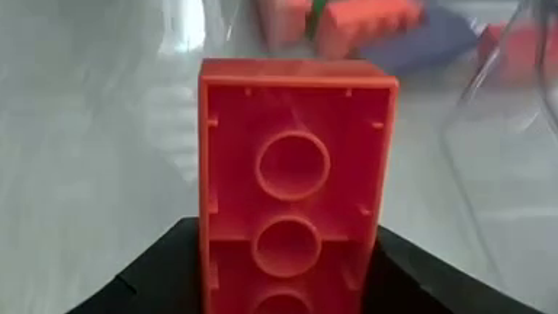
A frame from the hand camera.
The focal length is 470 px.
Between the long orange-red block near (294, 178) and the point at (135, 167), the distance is 8 in.
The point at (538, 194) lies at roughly 12 in from the camera.
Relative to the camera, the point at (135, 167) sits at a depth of 10 in.
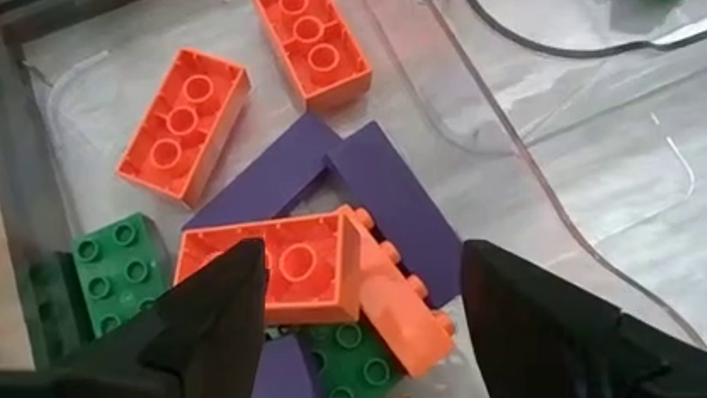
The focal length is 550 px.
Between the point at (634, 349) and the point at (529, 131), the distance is 8 in.
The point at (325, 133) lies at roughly 9 in from the camera.
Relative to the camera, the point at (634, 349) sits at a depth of 3 in.
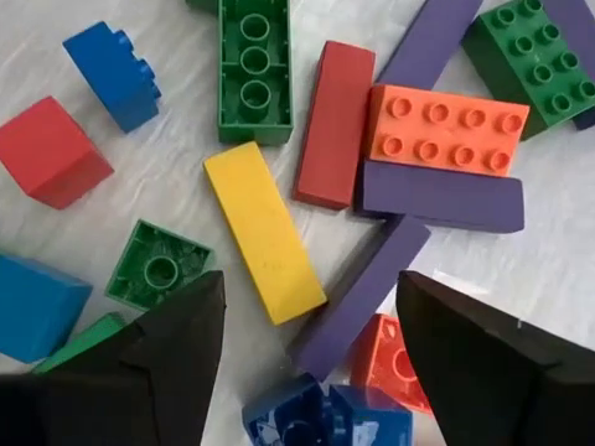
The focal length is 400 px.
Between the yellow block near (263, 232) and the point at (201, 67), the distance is 4 in.
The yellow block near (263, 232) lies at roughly 7 in from the camera.
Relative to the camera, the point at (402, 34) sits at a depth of 8 in.
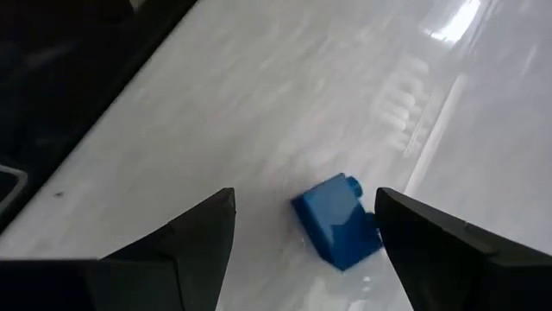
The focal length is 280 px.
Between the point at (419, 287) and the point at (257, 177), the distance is 3 in.
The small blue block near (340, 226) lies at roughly 4 in from the camera.
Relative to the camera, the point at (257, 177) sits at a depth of 5 in.
